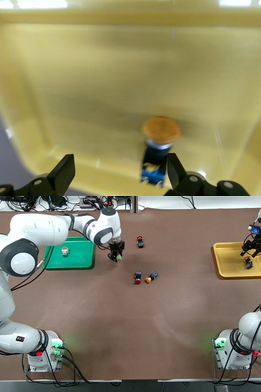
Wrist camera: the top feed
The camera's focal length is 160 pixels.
Of the two, the surface at [33, 61] and the orange-yellow cap at [160, 132], the one nearest the camera is the orange-yellow cap at [160, 132].
Seen from the camera, the surface at [24, 105] lies at a depth of 0.226 m.
As far as I can tell, the surface at [216, 27] is 0.128 m from the camera.
